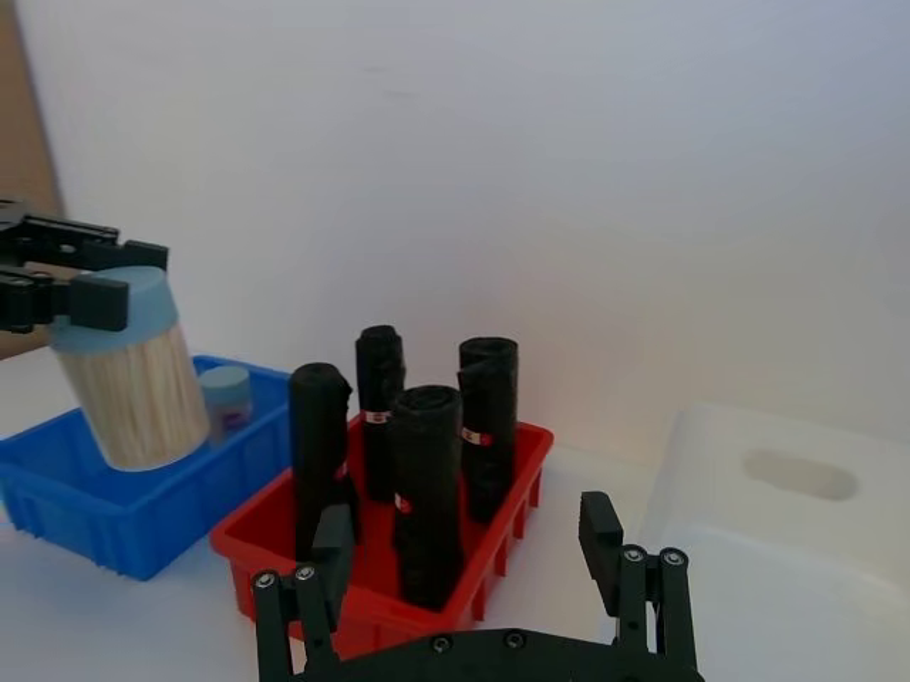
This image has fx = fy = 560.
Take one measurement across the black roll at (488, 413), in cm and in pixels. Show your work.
Physical size: about 15.8 cm
Endpoints: (488, 337), (488, 522)
Size in the image = 522 - 337 = 185 px
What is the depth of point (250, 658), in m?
0.365
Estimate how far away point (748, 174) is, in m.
0.452
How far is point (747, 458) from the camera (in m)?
0.450
